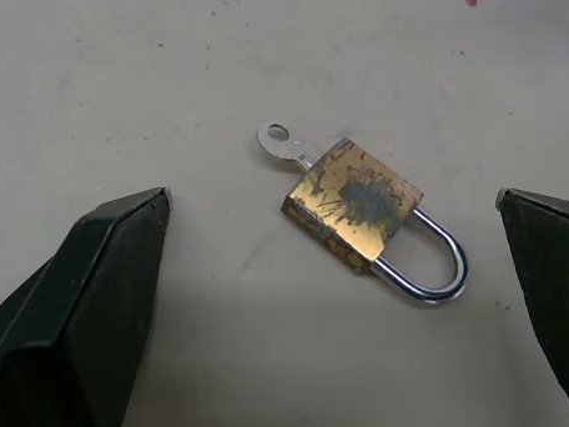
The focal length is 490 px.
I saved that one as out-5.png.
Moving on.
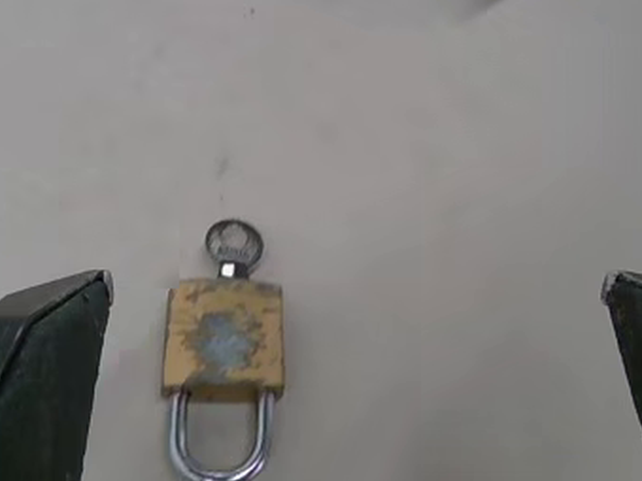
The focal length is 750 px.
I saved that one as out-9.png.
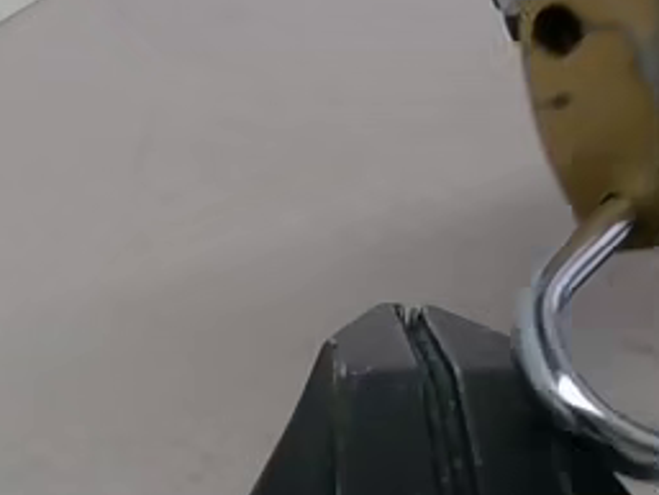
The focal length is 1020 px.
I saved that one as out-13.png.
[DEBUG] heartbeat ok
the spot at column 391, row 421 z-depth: 7.1 cm
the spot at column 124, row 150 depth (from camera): 33.9 cm
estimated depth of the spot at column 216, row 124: 35.8 cm
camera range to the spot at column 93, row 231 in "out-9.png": 15.7 cm
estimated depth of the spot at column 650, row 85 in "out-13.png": 8.3 cm
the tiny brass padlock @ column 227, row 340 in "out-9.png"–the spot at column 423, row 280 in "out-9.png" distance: 5.0 cm
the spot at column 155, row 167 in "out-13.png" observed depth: 33.2 cm
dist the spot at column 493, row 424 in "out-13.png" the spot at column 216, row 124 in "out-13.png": 29.7 cm
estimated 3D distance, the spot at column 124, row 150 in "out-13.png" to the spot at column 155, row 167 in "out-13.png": 1.5 cm
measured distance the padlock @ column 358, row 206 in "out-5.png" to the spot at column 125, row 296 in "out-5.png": 5.2 cm
